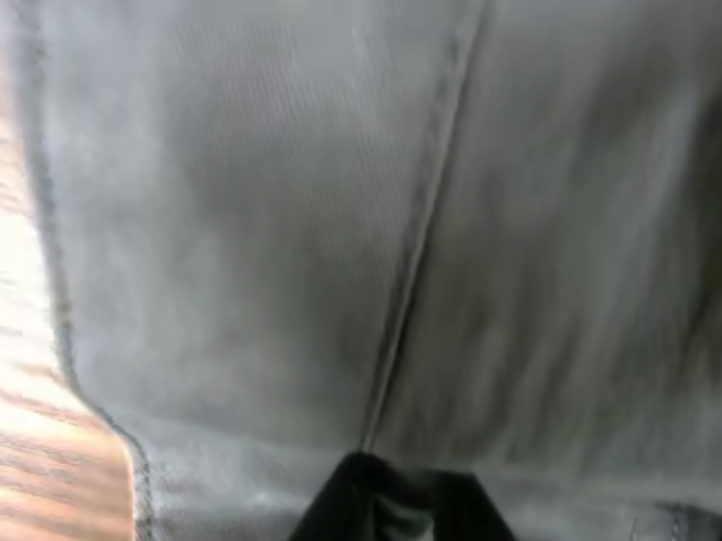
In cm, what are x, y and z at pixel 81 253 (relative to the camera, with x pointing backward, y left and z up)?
(-8.6, 4.1, 0.3)

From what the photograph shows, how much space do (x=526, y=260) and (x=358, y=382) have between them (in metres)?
0.035

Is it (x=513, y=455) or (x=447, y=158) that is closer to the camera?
(x=447, y=158)

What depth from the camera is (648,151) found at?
0.276 ft

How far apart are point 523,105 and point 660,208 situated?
29mm

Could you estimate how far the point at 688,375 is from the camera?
99 millimetres

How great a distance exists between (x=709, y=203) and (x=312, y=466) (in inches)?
3.26

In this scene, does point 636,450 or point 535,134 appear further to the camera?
point 636,450

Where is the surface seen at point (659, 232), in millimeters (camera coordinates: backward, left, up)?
(-89, -50, 6)

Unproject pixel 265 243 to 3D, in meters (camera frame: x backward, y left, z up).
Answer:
(-0.088, 0.014, 0.004)

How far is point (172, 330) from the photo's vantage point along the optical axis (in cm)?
9.2

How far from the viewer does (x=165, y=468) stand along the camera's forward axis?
0.101 meters

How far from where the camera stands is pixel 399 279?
9.0 centimetres

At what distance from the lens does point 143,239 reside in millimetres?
86

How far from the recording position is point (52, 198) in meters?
0.083

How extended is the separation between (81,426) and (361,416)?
48mm

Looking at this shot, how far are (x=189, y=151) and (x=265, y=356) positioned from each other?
35 millimetres

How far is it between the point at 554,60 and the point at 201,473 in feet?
0.295

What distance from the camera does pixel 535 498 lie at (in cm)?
10.8

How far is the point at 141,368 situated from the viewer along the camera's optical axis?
0.307 feet
